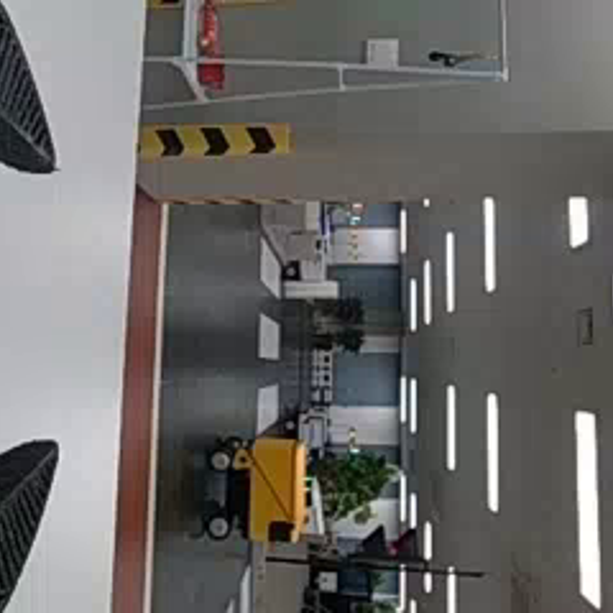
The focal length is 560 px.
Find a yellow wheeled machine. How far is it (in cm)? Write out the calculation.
Location: (264, 466)
Edges: (255, 440), (255, 540)
Size in the image = 540 - 440 = 100 px
Actual size ~ 73.0 cm
Distance from the camera = focal length * actual size / size in the image = 560 * 73.0 / 100 = 408.8 cm
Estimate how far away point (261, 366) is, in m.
7.006
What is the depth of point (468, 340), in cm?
771.7
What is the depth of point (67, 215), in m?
0.452
